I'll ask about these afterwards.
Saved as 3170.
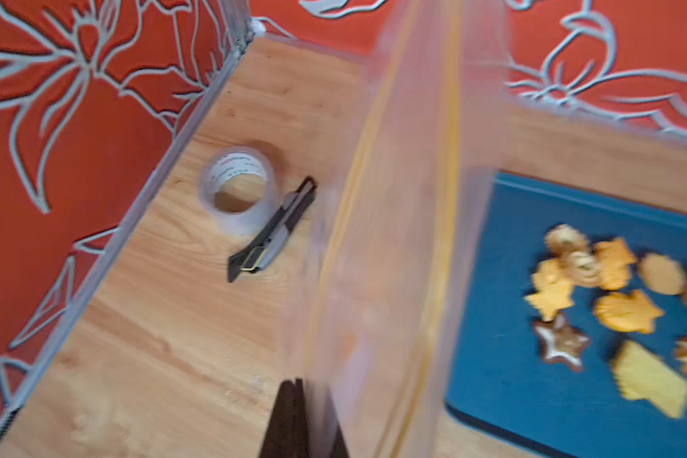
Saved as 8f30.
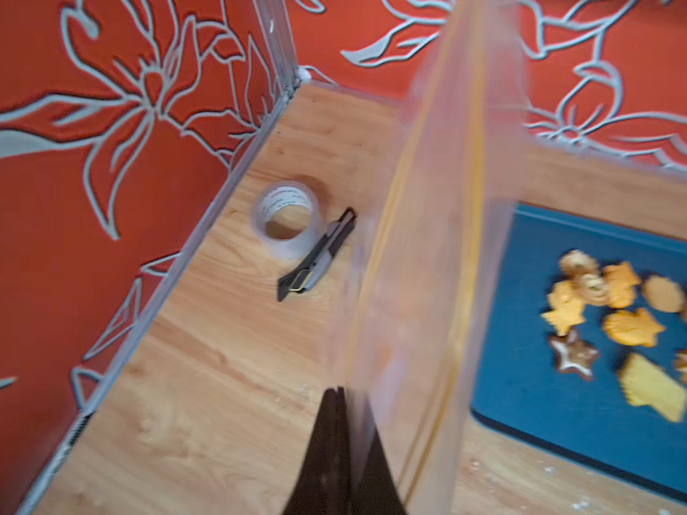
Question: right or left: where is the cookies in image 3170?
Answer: right

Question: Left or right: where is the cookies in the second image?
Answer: right

